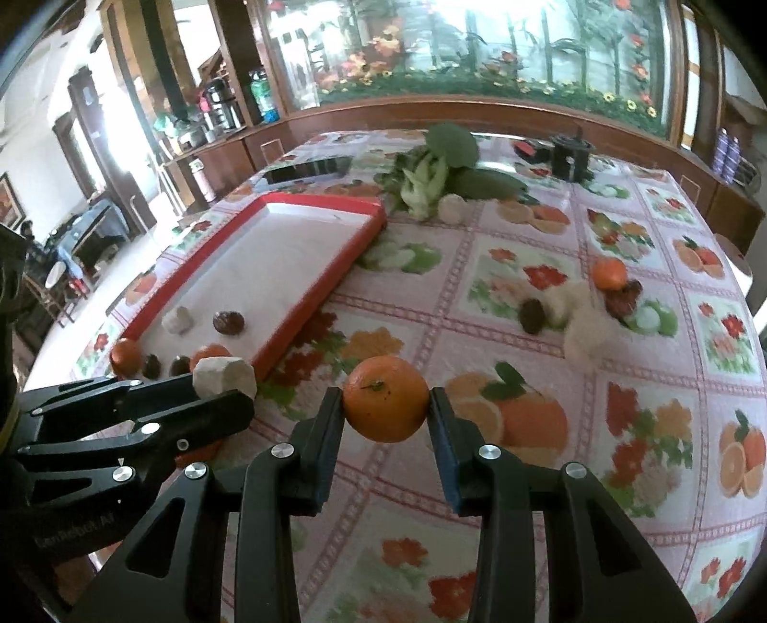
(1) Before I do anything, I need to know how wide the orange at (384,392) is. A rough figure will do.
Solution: Roughly 3 cm
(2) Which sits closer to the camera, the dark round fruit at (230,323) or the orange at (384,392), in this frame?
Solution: The orange
